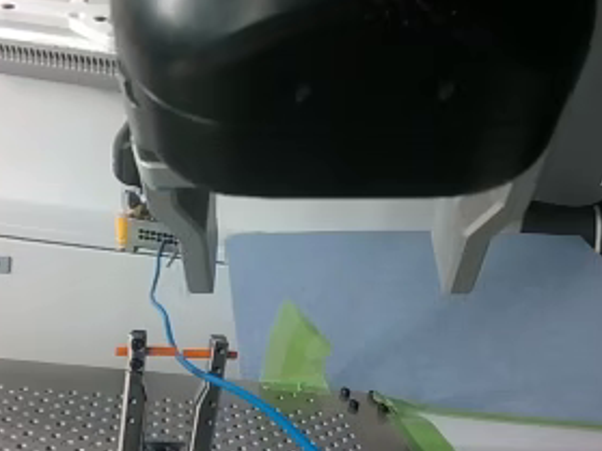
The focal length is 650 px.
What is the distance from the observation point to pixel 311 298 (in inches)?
37.22

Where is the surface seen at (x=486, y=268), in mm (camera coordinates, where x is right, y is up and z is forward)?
(300, -70, 1074)

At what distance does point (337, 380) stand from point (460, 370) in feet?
0.532

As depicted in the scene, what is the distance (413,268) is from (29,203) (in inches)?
28.62

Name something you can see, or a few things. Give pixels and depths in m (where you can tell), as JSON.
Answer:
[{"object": "clip post", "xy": [132, 417], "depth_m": 0.222}, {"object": "cable", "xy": [272, 415]}]

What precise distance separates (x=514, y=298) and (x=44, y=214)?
0.802 metres

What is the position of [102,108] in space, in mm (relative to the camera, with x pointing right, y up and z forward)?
(-378, 222, 1249)

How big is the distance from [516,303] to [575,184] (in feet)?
0.978

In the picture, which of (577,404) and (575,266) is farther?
(575,266)

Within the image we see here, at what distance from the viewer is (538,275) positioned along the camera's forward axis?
1.070 metres

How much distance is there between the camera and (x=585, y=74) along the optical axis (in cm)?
112.8

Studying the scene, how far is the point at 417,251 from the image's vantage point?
3.620 ft

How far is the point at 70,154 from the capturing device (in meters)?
1.249

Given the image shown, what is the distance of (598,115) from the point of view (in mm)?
1136

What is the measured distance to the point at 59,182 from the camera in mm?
1253

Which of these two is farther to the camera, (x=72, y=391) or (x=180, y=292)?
(x=180, y=292)

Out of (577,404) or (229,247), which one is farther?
(229,247)

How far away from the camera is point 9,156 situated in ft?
4.034
